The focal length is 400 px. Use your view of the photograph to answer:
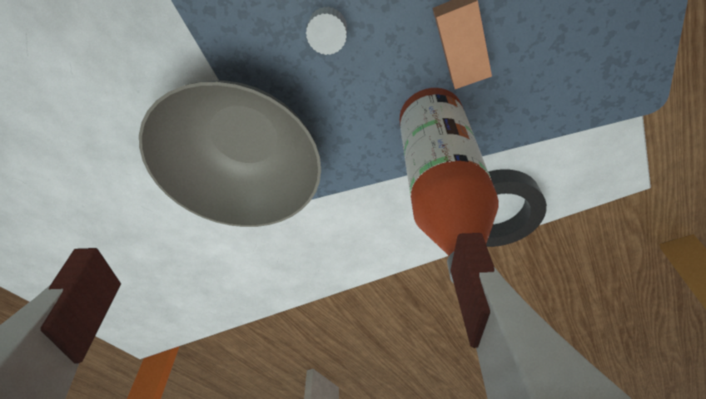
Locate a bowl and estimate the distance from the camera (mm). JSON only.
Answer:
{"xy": [230, 154], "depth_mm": 463}

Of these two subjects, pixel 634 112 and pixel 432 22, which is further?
pixel 634 112

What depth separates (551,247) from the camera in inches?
78.01

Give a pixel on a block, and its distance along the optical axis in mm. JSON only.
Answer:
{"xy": [463, 41], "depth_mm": 352}

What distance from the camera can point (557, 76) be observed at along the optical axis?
1.313 ft

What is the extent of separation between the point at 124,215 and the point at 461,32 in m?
0.475

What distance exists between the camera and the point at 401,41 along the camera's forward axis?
37.8cm

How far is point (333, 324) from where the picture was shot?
248.1 cm

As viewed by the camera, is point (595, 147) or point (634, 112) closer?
point (634, 112)

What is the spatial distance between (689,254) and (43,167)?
94.00 inches

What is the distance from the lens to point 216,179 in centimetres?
46.9

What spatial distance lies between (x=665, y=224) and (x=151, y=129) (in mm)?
2223

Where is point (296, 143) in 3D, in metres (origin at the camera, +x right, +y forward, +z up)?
(-0.062, 0.438, 0.062)

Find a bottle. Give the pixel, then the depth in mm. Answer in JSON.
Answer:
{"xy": [445, 169], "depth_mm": 309}

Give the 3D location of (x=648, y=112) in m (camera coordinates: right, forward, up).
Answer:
(0.314, 0.426, 0.093)

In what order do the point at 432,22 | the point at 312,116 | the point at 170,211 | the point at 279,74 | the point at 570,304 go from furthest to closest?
the point at 570,304 > the point at 170,211 > the point at 312,116 > the point at 279,74 > the point at 432,22

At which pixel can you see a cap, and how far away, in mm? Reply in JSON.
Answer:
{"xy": [326, 31], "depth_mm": 354}

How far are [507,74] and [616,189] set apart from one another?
0.229 meters

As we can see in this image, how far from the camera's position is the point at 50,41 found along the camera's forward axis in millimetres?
382

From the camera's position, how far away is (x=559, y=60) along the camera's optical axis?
389 millimetres

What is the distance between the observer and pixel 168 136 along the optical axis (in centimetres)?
41.8
